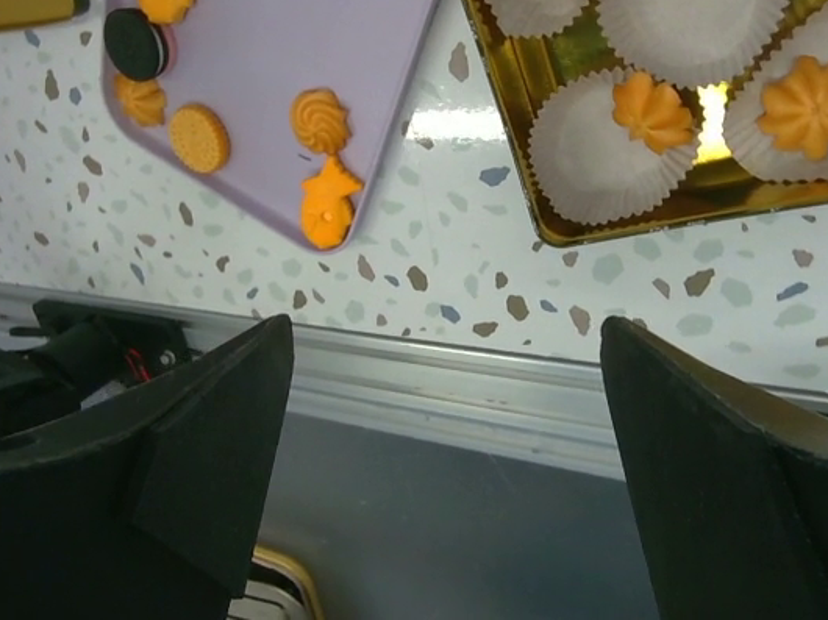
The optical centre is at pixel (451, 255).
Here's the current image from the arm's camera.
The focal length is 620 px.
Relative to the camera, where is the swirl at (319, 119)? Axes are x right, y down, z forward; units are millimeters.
(-80, -82, 372)
